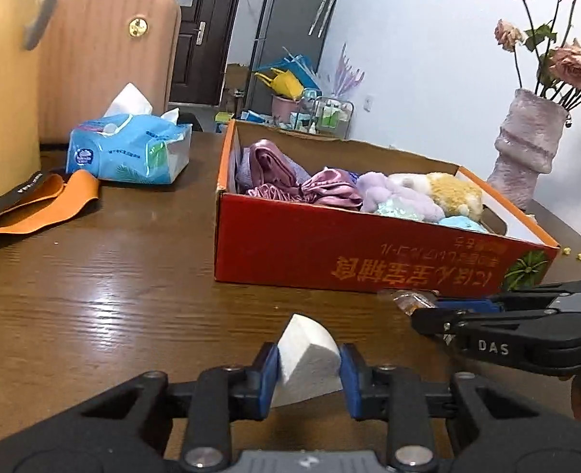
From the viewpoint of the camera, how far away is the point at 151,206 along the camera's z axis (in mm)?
339

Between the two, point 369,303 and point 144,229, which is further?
point 144,229

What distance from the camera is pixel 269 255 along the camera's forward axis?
0.250 m

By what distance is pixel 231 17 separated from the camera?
3.865 m

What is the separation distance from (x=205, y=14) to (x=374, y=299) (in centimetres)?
464.2

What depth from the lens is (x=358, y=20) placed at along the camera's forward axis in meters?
2.073

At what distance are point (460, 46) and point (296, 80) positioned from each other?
60.82 inches

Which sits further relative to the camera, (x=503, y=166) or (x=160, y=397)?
(x=503, y=166)

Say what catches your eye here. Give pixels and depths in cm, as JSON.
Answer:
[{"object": "white wedge sponge", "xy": [308, 364], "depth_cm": 13.7}]

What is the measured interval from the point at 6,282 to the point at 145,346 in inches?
5.20

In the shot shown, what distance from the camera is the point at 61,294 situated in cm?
21.3

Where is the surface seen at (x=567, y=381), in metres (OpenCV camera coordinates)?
(0.235, 0.119, 0.220)

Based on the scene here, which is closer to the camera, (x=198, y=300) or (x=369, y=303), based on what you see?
(x=198, y=300)

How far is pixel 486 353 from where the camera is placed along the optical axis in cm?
16.6

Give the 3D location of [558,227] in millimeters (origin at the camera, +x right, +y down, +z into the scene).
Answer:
(569, -31, 615)

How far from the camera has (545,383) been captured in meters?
0.217

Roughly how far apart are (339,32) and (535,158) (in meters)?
2.265

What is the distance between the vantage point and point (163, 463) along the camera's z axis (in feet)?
0.172
